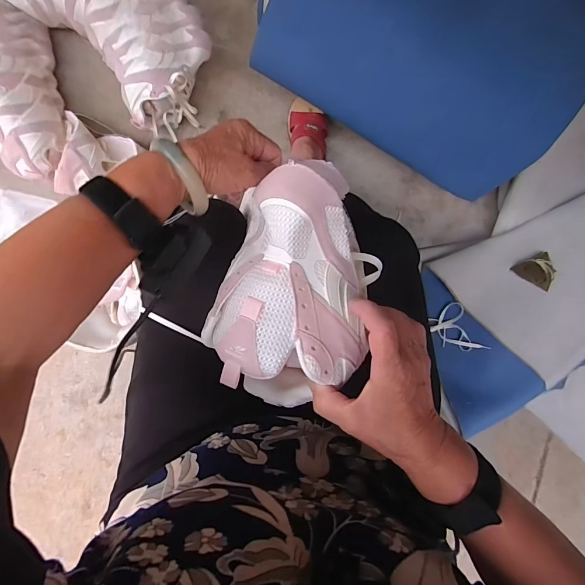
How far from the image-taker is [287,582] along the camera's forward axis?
0.667 feet

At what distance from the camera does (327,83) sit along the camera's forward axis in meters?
0.764

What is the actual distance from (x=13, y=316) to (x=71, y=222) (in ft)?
0.224

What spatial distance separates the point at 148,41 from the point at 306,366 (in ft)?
2.402

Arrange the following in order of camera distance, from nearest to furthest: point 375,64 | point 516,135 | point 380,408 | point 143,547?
point 143,547
point 380,408
point 516,135
point 375,64

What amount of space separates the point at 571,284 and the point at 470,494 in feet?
2.998

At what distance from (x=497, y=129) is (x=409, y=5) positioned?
0.286 meters

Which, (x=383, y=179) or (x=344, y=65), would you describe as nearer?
(x=344, y=65)

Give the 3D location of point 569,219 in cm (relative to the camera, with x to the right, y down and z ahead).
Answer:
(86.3, -22.8, 106.4)

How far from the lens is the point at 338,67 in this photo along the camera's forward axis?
73.2 cm

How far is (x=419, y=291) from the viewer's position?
1.436ft

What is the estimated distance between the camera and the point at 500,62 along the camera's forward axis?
619 millimetres

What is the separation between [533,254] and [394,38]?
21.55 inches

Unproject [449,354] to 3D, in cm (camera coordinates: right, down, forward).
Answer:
(37.5, 14.7, 82.2)

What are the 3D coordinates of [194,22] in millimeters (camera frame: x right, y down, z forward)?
(-197, -543, 700)

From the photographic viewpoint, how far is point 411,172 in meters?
0.817

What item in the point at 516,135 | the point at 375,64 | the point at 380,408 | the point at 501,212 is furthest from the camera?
the point at 501,212

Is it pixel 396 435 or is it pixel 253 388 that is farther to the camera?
pixel 253 388

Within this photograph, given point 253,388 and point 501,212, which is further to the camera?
point 501,212

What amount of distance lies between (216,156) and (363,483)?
0.994ft

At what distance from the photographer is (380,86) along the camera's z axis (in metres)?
0.727

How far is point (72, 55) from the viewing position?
77.1 cm

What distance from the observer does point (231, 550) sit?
20.3 cm
